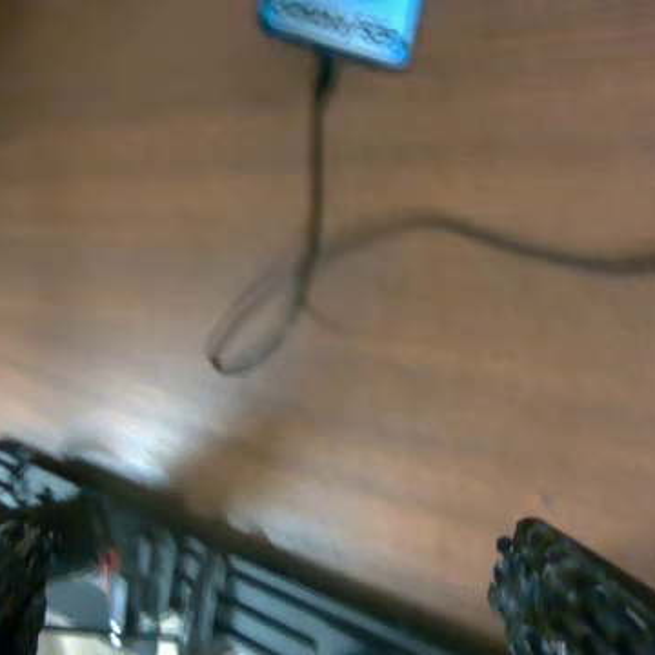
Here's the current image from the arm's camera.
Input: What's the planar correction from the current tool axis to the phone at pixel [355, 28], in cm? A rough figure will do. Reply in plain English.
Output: The gripper is lined up with the phone at pixel [355, 28] once it moves 4 centimetres right and 9 centimetres up.
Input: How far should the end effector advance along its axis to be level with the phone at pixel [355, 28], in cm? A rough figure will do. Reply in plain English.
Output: The remaining forward travel before the fingers are even with the phone at pixel [355, 28] is 29 centimetres.
